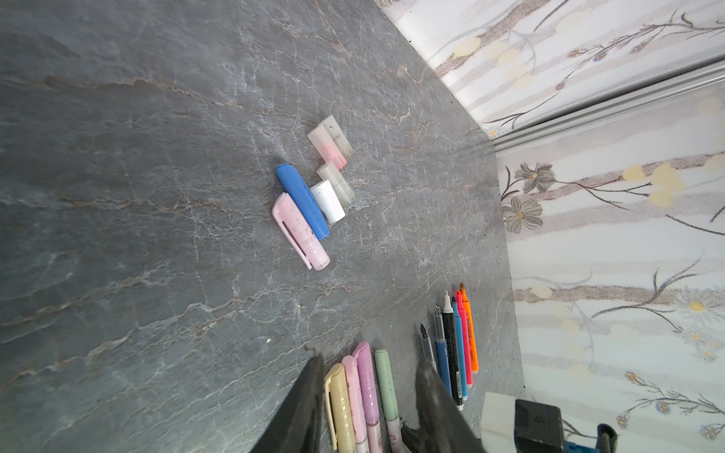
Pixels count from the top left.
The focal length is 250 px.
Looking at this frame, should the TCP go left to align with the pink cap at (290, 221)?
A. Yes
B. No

A

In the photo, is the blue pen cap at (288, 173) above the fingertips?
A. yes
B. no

A

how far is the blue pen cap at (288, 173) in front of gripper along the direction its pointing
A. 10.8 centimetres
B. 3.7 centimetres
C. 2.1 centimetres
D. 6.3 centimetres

A

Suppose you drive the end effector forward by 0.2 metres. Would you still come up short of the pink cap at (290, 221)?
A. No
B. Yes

A

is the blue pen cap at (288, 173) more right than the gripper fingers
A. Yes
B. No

B

